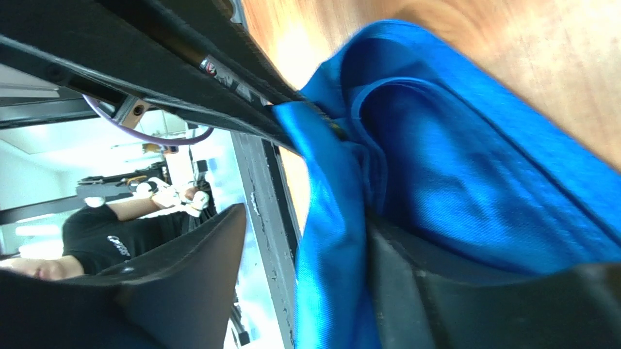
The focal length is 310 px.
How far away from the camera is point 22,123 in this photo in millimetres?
3589

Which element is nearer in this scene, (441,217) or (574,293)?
(574,293)

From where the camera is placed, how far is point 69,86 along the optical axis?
12.0 centimetres

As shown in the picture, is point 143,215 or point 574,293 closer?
point 574,293

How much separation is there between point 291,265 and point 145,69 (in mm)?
241

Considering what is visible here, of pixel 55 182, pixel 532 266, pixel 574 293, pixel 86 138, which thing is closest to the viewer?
pixel 574 293

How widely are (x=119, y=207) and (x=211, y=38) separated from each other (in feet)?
3.67

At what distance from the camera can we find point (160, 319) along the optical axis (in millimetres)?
68

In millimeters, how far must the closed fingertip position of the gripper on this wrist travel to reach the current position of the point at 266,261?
246

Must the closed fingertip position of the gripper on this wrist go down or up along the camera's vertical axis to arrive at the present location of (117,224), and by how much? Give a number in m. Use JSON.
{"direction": "down", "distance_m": 0.152}

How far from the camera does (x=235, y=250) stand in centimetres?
13.4

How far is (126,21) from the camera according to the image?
0.09 m

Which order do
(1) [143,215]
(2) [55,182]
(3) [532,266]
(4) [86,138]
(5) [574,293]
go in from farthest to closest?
1. (4) [86,138]
2. (2) [55,182]
3. (1) [143,215]
4. (3) [532,266]
5. (5) [574,293]

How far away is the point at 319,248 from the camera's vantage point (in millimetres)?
121

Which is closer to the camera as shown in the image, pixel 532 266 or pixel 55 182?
pixel 532 266

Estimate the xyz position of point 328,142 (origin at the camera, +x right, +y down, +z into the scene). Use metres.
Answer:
(0.008, -0.011, 0.110)

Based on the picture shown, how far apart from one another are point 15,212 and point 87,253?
327.2 cm

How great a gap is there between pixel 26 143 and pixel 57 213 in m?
1.13

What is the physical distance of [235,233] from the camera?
0.439 ft

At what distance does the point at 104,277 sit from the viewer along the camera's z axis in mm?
61

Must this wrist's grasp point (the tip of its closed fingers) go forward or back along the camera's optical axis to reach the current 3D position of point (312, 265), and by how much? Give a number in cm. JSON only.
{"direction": "back", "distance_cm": 2.8}

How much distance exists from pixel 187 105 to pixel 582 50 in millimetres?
108

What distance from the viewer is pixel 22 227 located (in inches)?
124.42

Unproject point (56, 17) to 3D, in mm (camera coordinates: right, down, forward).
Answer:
(-62, -39, 77)

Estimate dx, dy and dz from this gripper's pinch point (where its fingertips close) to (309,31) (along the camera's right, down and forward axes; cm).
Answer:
(0.2, -9.5, 2.1)

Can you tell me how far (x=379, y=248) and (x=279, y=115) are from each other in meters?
0.06

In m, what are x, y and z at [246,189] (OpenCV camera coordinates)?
(-0.073, 0.020, 0.383)
